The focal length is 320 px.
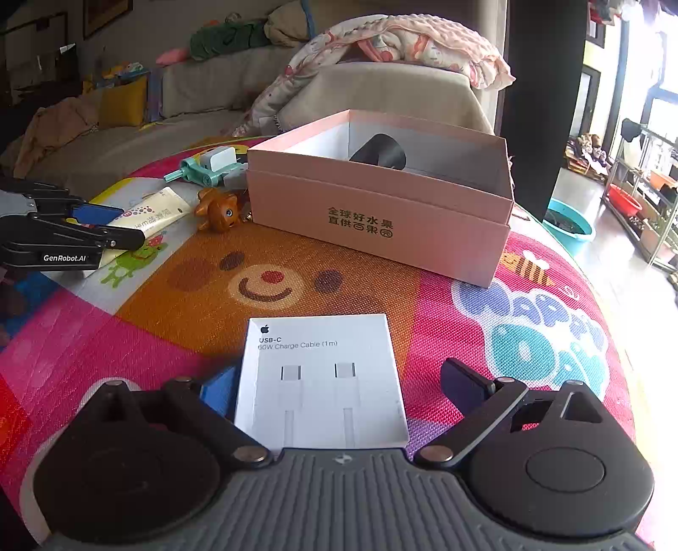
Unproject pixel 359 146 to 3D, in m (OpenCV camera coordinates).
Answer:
(0.021, -0.176, 0.371)

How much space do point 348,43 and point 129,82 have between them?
1.566 m

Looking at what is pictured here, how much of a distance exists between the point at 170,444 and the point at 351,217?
0.627ft

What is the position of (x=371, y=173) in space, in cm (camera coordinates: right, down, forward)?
(1.8, -7.2, 19.4)

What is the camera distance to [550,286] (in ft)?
0.704

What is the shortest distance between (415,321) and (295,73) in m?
0.552

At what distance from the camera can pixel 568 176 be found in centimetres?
218.1

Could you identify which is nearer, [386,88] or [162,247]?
[162,247]

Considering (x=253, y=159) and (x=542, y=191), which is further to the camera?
(x=542, y=191)

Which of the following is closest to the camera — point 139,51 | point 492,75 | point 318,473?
point 318,473

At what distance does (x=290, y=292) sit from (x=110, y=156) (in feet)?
3.446

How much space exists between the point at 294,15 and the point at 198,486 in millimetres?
1290

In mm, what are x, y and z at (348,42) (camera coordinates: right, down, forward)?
(10, -407, 414)

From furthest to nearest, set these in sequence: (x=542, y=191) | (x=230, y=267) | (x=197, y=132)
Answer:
1. (x=542, y=191)
2. (x=197, y=132)
3. (x=230, y=267)

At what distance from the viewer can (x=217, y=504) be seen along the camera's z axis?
3.9 centimetres

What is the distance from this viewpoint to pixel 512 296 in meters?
0.202

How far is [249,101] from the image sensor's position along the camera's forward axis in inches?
36.72

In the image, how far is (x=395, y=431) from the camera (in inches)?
3.98

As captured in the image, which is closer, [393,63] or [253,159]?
[253,159]

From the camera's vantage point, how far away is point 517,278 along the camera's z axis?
0.713ft

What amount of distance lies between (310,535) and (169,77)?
5.605ft

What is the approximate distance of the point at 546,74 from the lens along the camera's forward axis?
63.5 cm

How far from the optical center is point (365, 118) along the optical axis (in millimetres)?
350
